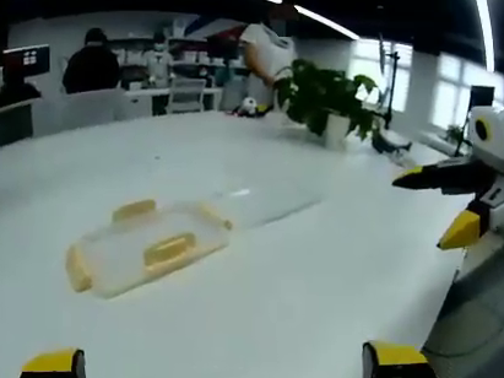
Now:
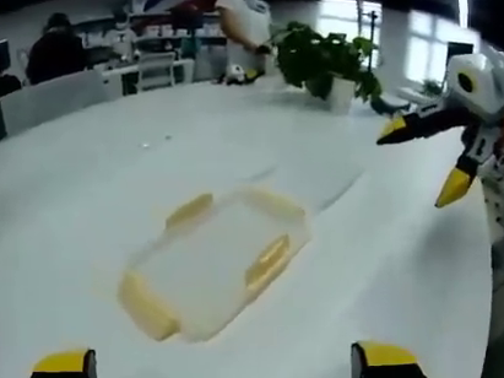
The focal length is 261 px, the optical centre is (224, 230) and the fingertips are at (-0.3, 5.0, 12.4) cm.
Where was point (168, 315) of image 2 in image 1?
[86, 274]
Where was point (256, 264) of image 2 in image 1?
[153, 249]
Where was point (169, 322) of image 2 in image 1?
[85, 280]
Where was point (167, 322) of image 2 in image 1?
[83, 279]
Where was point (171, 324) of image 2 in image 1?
[85, 282]
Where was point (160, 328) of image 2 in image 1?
[78, 283]
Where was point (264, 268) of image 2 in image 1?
[163, 255]
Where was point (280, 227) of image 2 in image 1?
[196, 230]
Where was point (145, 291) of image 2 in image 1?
[80, 258]
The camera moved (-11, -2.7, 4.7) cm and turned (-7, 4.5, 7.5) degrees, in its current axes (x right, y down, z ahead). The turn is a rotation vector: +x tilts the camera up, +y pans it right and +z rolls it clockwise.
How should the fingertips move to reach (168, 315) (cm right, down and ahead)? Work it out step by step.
Same point in image 1: (86, 274)
Lens distortion: too large to triangulate
Depth by eye ≈ 18.1 cm
Right of the camera ≈ -4.1 cm
Down from the camera ≈ 6.2 cm
Offset = (right, down, depth) - fingertips = (-4.1, 6.2, 18.1) - (-0.3, 5.0, 12.4) = (-3.8, 1.2, 5.7) cm
Between the fingers? no
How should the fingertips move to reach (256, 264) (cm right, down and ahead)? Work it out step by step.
Same point in image 1: (153, 249)
Lens distortion: small
With the camera's turn undone = (153, 249) rotated by (7, -4.5, -7.5) degrees = (132, 228)
Shift in x = 132 - 256 = -124 px
Pixels from centre = 132 - 224 = -92 px
Depth = (focal length · move right - pixels from centre · move ahead) / shift = (261 · (-11) - (-92) · 4.7) / (-124) = (-2871 - (-432.4)) / (-124) = -2438.6 / (-124) = 19.7 cm
Right of the camera = (x - centre x) · depth / focal length = (256 - 224) · 19.7 / 261 = 2.4 cm
Down from the camera = (y - centre y) · depth / focal length = (264 - 230) · 19.7 / 261 = 2.6 cm
Offset = (right, down, depth) - fingertips = (2.4, 2.6, 19.7) - (-0.3, 5.0, 12.4) = (2.7, -2.4, 7.3) cm
Between the fingers? no
